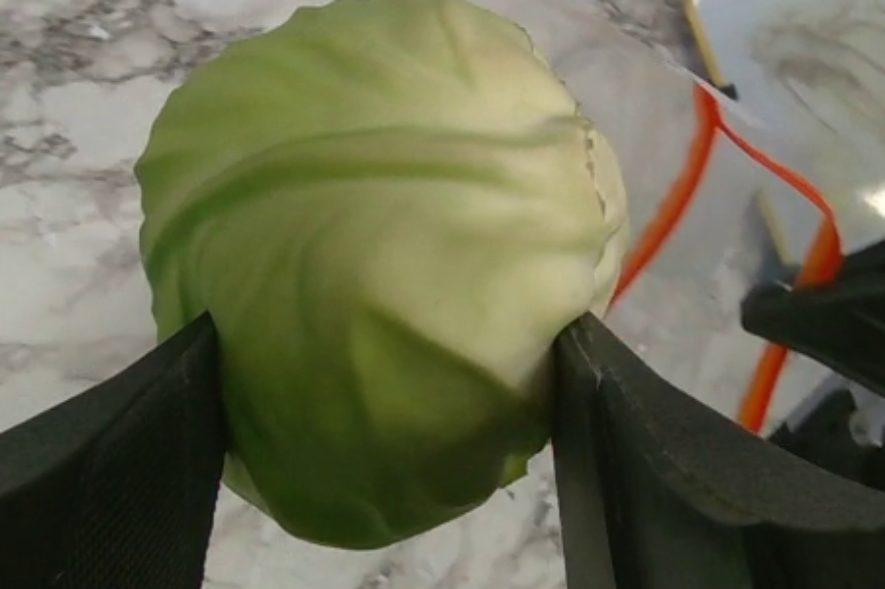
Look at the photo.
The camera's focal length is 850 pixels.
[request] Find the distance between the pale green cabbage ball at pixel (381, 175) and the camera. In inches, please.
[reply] About 4.8 in
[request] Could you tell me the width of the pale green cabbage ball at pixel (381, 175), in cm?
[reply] About 6.8 cm
